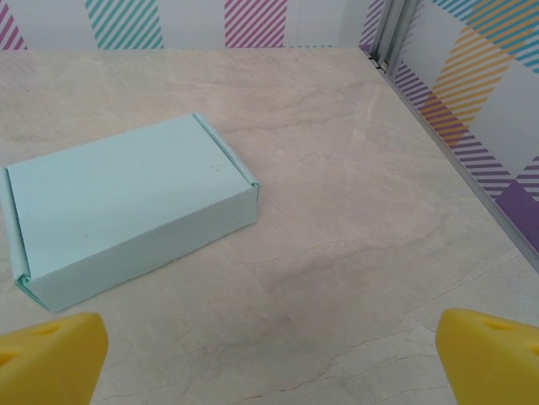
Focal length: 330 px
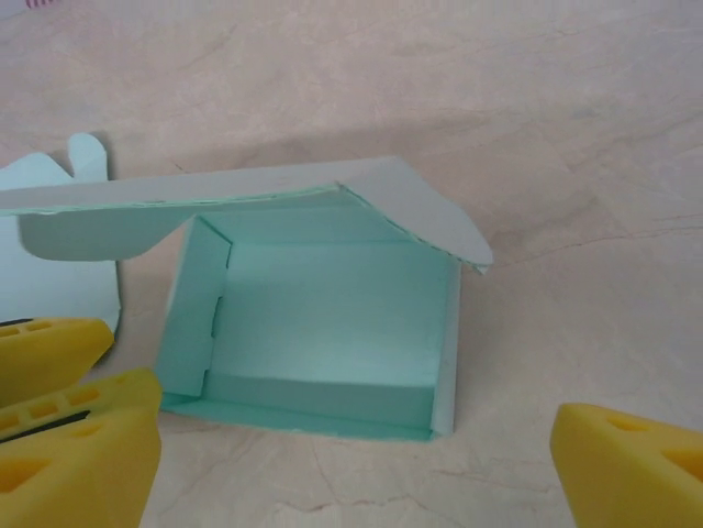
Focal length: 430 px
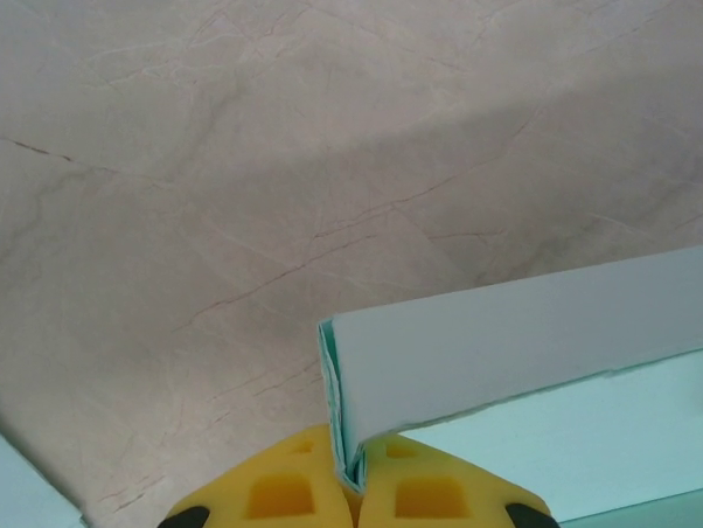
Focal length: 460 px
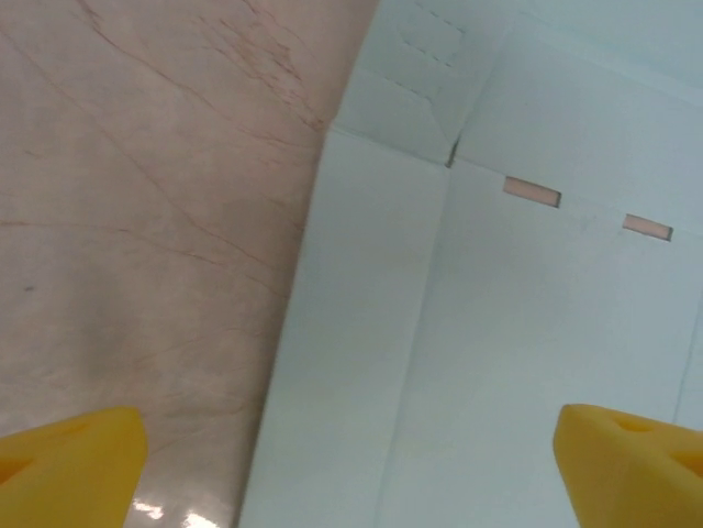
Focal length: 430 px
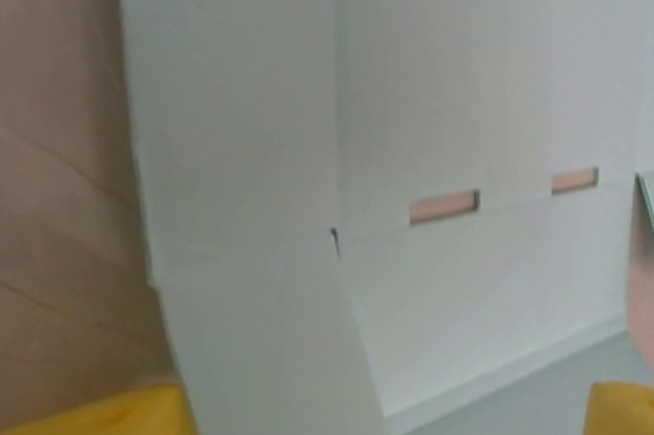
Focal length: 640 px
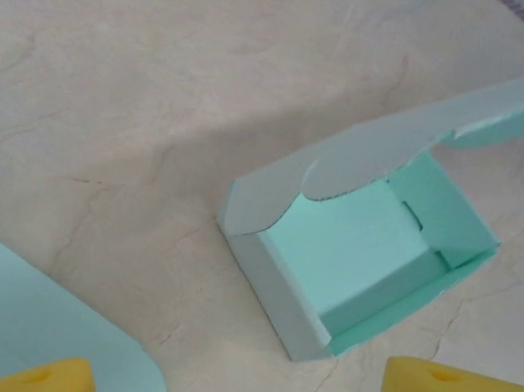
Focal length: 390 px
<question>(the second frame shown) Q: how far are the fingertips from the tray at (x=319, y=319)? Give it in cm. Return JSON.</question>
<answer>{"answer_cm": 15.5}</answer>
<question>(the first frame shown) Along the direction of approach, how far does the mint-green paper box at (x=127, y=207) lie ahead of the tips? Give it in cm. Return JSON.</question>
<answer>{"answer_cm": 12.1}</answer>
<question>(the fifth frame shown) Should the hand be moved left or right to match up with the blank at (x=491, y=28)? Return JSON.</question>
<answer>{"answer": "right"}</answer>
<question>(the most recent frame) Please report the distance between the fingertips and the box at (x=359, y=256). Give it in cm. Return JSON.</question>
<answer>{"answer_cm": 19.9}</answer>
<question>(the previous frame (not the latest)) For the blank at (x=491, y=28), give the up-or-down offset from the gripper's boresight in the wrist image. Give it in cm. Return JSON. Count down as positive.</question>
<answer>{"down_cm": -4.1}</answer>
